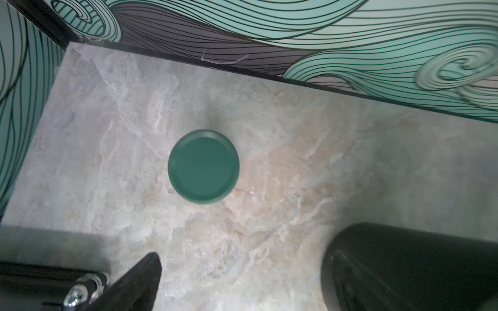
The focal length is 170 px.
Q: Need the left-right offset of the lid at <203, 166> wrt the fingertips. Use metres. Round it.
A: 0.05 metres to the left
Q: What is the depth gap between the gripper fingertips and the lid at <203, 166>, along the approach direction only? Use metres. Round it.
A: 0.11 metres
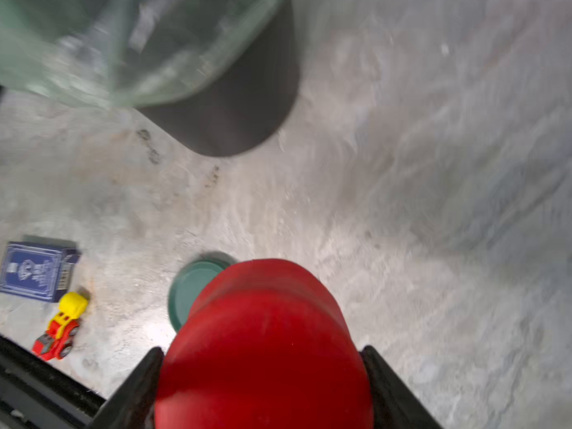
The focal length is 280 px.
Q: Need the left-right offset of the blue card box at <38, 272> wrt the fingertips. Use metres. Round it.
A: 0.27 metres to the left
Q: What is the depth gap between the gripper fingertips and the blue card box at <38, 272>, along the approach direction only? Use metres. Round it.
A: 0.20 metres
